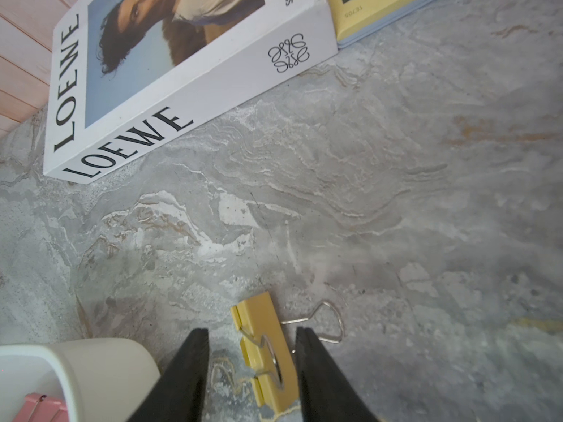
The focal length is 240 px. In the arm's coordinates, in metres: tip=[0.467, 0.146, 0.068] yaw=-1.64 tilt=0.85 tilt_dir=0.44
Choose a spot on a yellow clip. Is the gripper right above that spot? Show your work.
Yellow clip: pixel (272, 363)
Spot straight below the gripper: (297, 318)
Offset right in the picture ≈ -0.009 m
Offset up in the picture ≈ -0.019 m
Picture right, in the arm's axes = (cos(yaw), sin(yaw)) = (cos(-1.64), sin(-1.64)) = (-0.069, -0.998)
Picture up, in the arm's axes = (-sin(yaw), cos(yaw)) = (0.998, -0.069)
Move = offset right × picture right + offset up × picture up = -0.009 × (-0.069, -0.998) + (-0.019) × (0.998, -0.069) = (-0.018, 0.010) m
Goal = tip + move = (0.467, 0.146) + (-0.018, 0.010) = (0.449, 0.156) m
Distance to move = √((-0.018)² + 0.010²) = 0.021 m
Lined up (within 0.02 m)? 0.021 ≥ 0.02, so no
